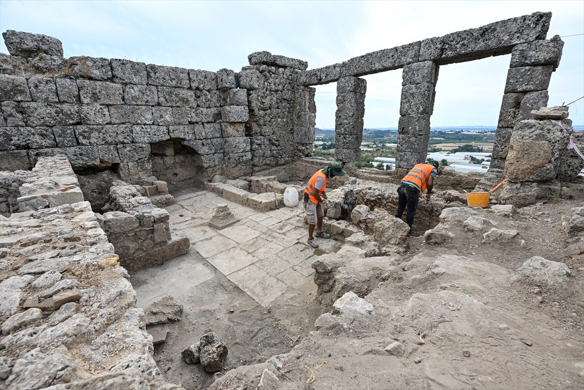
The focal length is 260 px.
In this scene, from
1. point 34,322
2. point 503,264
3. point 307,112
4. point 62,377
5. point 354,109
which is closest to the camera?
point 62,377

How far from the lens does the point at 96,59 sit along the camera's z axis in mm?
6426

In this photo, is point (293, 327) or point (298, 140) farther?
point (298, 140)

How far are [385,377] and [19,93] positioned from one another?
28.1 feet

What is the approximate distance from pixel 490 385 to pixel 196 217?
612cm

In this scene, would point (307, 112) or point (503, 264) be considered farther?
point (307, 112)

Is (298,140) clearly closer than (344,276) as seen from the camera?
No

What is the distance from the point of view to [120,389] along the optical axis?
1.21 m

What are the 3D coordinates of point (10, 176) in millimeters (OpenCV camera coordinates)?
(-4732, -307, 4387)

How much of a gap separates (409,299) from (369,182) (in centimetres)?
571

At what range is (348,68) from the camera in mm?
7855

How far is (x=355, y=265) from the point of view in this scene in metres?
3.26

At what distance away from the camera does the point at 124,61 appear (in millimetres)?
6805

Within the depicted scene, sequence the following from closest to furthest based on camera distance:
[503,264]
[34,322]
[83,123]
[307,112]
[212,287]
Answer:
[34,322]
[503,264]
[212,287]
[83,123]
[307,112]

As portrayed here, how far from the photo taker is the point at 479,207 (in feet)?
13.5

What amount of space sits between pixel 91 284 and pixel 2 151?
652 cm

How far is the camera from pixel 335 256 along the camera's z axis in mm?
3529

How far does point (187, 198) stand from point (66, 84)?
3908 mm

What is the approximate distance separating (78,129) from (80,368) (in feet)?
23.6

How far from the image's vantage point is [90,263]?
2.17m

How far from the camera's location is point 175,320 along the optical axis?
3139mm

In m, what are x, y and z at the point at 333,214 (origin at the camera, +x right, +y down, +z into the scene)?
(0.89, 0.41, 5.55)

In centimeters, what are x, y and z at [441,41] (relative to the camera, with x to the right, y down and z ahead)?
(353, -363, 616)
